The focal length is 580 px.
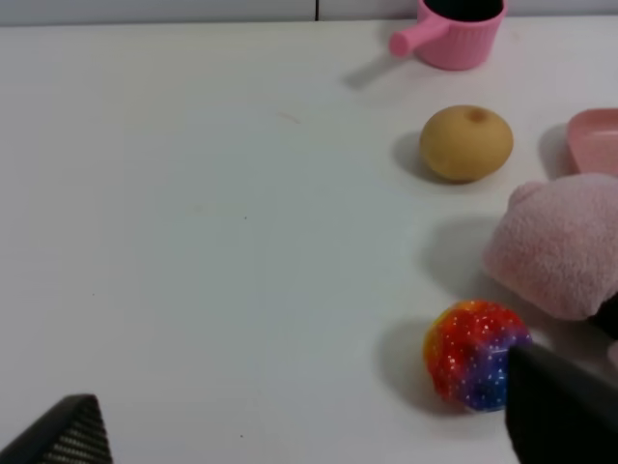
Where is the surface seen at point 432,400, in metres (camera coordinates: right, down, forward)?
(0.078, 0.110, 0.391)

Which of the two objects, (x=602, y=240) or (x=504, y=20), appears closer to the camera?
(x=602, y=240)

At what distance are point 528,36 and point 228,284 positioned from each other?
475mm

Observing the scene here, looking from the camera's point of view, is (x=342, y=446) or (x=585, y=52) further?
(x=585, y=52)

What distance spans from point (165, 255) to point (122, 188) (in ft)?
0.284

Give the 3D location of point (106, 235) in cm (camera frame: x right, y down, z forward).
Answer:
(-16.7, 0.0, 47.5)

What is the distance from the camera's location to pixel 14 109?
57.2 cm

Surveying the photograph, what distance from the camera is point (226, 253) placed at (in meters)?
0.466

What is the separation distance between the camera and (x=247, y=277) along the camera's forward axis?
0.451 meters

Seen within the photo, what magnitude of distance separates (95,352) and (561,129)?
467 millimetres

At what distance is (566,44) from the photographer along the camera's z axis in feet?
2.210

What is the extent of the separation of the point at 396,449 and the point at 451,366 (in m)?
0.066

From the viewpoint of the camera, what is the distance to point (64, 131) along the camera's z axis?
1.815 ft

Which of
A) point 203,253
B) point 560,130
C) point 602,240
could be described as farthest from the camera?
point 560,130

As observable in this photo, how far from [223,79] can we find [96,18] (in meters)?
0.191

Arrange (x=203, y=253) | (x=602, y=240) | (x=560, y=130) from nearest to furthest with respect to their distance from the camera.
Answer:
1. (x=602, y=240)
2. (x=203, y=253)
3. (x=560, y=130)

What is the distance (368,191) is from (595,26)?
15.80 inches

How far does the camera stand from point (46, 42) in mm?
647

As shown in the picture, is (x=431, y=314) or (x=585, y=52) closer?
(x=431, y=314)

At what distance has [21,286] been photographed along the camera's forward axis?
440 millimetres

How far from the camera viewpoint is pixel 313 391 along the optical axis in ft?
1.290

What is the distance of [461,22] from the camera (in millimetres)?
580

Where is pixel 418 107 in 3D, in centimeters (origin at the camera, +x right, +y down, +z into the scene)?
(10.5, -12.9, 59.3)
